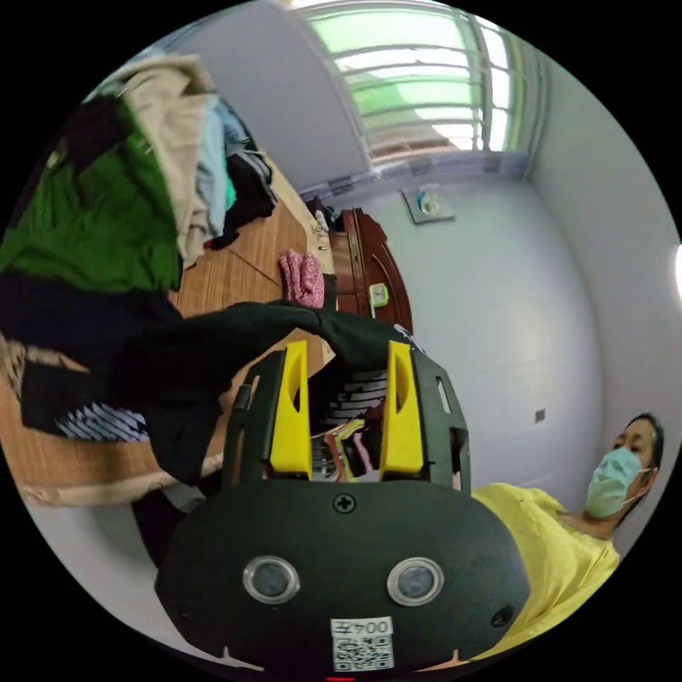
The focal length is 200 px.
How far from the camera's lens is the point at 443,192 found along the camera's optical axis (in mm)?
1732

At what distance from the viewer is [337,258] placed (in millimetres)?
1635

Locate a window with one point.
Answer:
(426,85)

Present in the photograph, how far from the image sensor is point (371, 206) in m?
1.986

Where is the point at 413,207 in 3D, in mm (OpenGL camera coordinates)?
(772, 1576, -1809)

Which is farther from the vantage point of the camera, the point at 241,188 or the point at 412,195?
the point at 412,195

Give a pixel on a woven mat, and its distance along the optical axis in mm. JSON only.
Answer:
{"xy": [242, 270], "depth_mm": 644}

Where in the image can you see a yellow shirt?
(561,554)

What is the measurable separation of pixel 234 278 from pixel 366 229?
5.529 ft

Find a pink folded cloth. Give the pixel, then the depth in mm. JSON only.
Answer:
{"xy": [302, 278], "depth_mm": 876}

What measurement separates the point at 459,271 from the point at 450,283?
0.563 feet

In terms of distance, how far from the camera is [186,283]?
41.4cm

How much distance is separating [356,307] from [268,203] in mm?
1031

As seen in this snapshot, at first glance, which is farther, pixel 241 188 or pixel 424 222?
pixel 424 222

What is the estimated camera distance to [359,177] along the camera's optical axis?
1.785 meters

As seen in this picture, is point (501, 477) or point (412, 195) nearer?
point (501, 477)

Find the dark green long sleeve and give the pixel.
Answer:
(213, 355)

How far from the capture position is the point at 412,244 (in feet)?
5.782

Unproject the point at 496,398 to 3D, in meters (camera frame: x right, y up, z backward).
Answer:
(1.279, -0.414, -1.352)

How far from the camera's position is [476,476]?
1.293 meters

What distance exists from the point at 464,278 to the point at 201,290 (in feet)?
6.301

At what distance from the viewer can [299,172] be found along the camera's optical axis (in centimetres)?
161.0
